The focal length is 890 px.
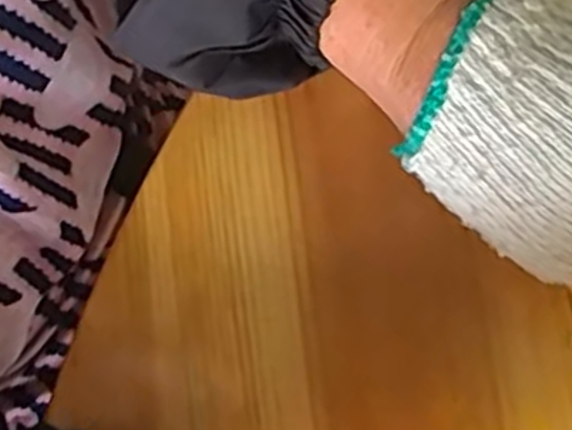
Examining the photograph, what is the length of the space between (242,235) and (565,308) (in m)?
0.111

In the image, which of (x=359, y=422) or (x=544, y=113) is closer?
(x=544, y=113)

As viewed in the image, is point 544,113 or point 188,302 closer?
point 544,113

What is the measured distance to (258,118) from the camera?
1.020 ft

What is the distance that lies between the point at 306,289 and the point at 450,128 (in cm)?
8.5

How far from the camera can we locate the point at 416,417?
293 mm

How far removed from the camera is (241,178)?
1.014ft

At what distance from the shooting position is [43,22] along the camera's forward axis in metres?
0.302

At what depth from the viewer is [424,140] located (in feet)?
0.821

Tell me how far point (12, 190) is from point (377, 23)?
0.450 feet

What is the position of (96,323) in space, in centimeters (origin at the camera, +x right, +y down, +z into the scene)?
(-6.3, 3.6, 31.3)

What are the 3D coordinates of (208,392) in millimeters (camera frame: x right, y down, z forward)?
(-25, 58, 303)

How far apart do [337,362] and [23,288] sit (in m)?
0.138

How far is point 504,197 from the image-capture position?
0.242m

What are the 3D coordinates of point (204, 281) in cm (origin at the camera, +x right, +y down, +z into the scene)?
(-2.7, 2.2, 30.7)

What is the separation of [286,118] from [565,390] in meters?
0.130

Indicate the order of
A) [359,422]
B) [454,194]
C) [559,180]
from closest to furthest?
[559,180] → [454,194] → [359,422]

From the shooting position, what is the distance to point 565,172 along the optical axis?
229mm

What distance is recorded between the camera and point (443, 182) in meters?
0.254

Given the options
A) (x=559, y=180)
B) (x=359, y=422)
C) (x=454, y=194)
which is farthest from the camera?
(x=359, y=422)

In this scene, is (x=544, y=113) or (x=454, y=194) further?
(x=454, y=194)

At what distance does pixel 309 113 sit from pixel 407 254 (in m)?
0.059

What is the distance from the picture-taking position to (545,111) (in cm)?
23.2
